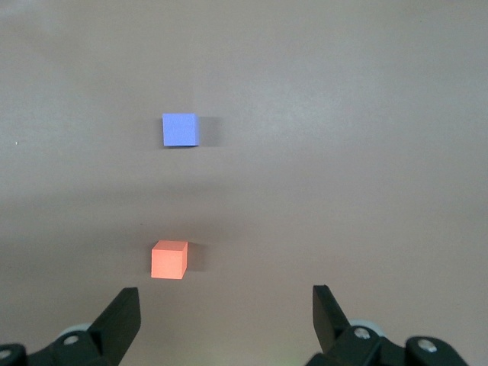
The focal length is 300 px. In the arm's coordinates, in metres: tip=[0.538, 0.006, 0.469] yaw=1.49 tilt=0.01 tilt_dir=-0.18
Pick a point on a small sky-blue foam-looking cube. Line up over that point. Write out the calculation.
Small sky-blue foam-looking cube: pixel (180, 126)
Where the gripper would land: (238, 184)
Gap right in the picture ≈ -0.107 m
Gap up in the picture ≈ 0.120 m
Picture right, in the arm's axes = (cos(yaw), sin(yaw)) = (cos(1.49), sin(1.49)) = (0.081, 0.997)
Picture up, in the arm's axes = (-sin(yaw), cos(yaw)) = (-0.997, 0.081)
Move = gap right × picture right + gap up × picture up = -0.107 × (0.081, 0.997) + 0.120 × (-0.997, 0.081) = (-0.128, -0.097) m
New position = tip + move = (0.538, 0.006) + (-0.128, -0.097) = (0.410, -0.091) m
Distance to move = √((-0.128)² + (-0.097)²) = 0.161 m
Lined up before moving (within 0.02 m)? 0.161 ≥ 0.02, so no
